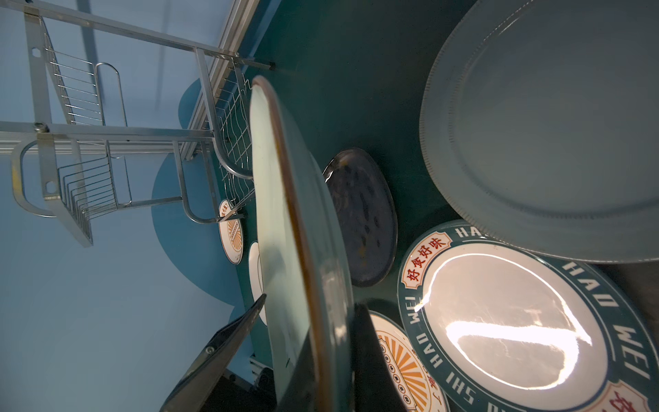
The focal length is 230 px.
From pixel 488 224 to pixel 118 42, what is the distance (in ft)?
2.208

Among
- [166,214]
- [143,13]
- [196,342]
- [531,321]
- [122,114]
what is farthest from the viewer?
[166,214]

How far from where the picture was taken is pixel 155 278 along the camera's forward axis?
69.6 centimetres

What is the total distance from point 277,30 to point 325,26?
15.5cm

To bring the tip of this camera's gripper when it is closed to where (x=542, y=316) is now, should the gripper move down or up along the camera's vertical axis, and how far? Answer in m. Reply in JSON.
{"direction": "down", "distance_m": 0.058}

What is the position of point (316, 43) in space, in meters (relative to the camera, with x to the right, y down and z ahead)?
(-0.026, -0.232, 0.393)

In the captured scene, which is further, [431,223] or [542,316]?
[431,223]

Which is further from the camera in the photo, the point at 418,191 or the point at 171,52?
the point at 171,52

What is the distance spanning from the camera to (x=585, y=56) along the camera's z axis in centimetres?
17.3

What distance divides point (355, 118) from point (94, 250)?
0.789m

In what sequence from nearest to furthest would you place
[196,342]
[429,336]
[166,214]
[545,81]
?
1. [545,81]
2. [429,336]
3. [196,342]
4. [166,214]

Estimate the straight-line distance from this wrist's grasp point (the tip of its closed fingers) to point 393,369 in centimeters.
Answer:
32.3

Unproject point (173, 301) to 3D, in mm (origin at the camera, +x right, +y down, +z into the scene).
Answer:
(-483, 324, 707)

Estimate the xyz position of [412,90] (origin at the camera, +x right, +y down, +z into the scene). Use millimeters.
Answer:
(97, -111, 279)

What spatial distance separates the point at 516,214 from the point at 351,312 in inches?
7.64

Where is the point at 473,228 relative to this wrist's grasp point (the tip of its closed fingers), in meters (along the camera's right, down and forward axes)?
(0.142, -0.014, 0.135)

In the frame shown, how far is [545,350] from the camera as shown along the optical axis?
0.211 m

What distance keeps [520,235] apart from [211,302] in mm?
858

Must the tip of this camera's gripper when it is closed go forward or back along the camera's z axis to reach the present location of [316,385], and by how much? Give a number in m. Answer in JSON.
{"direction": "back", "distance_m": 0.035}

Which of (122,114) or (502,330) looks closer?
(502,330)

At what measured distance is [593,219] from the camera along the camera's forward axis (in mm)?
168

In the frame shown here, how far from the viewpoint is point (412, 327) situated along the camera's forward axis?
288 mm

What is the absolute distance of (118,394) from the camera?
58.5cm

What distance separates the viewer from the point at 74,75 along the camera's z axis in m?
0.478

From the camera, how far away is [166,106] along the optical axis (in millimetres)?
640

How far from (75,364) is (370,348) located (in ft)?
2.854

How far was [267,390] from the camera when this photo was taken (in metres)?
0.185
